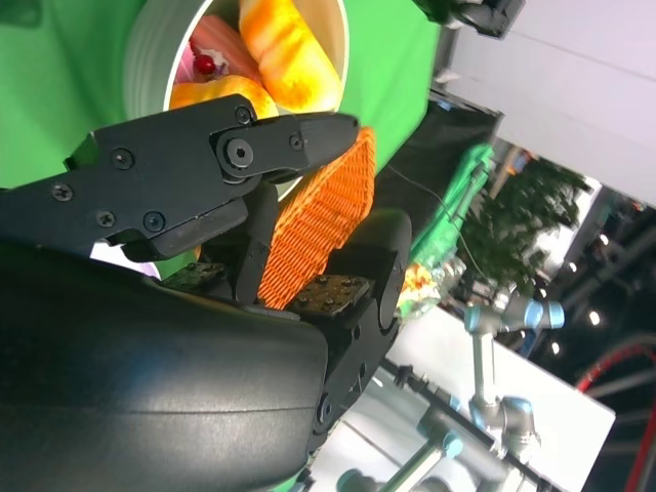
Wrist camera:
* **the spot at pixel <537, 325> camera depth (feet):** 4
* **the spot at pixel <547, 262> camera depth (feet):** 15
* **the spot at pixel <627, 356> camera depth (feet):** 16
* **the spot at pixel <632, 26> camera depth (feet):** 6
* **the spot at pixel <404, 118> camera depth (feet):** 3
* **straight-line distance the spot at pixel <547, 262> to the spot at pixel <627, 356> (feet):** 6
* **Distance (the spot at pixel <632, 26>, the spot at pixel <40, 92>) (feet):** 8
* **distance between the spot at pixel <537, 325> and the spot at pixel <404, 118> (feet):** 3
